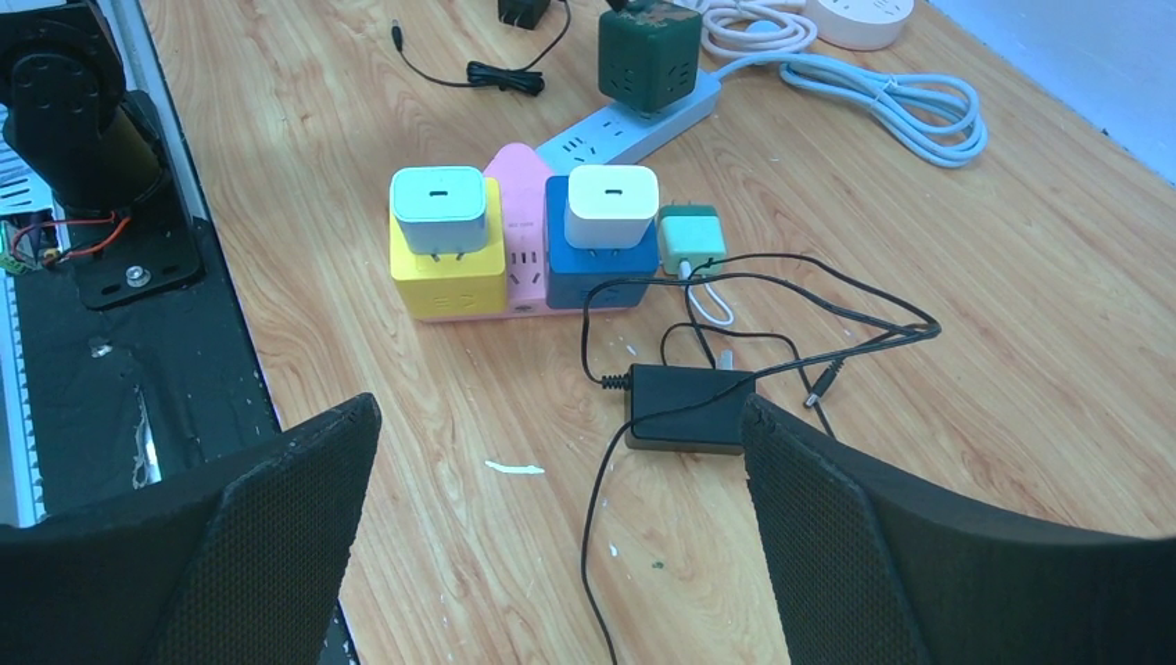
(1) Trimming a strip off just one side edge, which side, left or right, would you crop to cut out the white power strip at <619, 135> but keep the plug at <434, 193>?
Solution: right
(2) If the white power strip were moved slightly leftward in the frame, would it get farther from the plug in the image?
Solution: no
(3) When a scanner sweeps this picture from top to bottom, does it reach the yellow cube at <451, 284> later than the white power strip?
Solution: yes
